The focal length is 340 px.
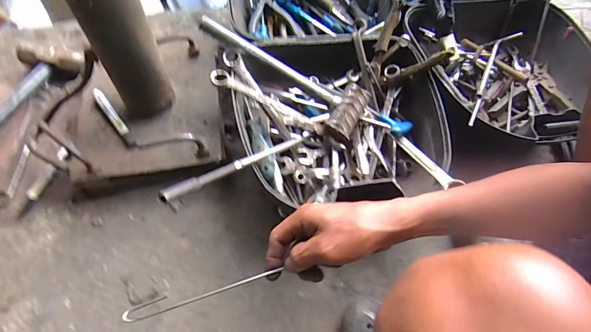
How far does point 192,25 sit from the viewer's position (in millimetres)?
900

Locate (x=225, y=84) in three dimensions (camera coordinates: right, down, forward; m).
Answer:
(-0.116, -0.138, 0.587)

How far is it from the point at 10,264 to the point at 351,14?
831 mm

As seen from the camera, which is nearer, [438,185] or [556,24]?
[438,185]

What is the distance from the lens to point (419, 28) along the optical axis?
802 millimetres

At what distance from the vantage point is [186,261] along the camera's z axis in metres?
0.596

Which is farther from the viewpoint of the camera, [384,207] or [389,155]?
[389,155]

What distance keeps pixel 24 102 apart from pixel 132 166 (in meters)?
0.319

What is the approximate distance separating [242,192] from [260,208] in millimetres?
43

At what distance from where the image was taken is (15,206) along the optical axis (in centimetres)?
65.9

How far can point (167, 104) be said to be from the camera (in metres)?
0.660

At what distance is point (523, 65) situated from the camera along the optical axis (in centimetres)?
77.7

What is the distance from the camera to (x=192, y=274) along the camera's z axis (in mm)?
587

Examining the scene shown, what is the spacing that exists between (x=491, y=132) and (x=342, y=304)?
37.6 cm

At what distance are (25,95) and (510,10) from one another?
1.121 meters

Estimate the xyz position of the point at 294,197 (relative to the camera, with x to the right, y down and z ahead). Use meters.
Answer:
(-0.001, 0.056, 0.630)

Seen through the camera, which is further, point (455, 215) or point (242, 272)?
point (242, 272)

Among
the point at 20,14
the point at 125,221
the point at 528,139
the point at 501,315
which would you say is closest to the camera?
the point at 501,315

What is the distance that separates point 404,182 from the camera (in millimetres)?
638

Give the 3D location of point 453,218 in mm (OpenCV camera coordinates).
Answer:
(151, 51, 320)

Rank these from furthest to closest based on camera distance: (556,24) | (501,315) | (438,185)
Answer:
(556,24), (438,185), (501,315)

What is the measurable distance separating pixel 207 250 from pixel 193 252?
0.023 meters

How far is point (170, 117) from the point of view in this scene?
0.670 m
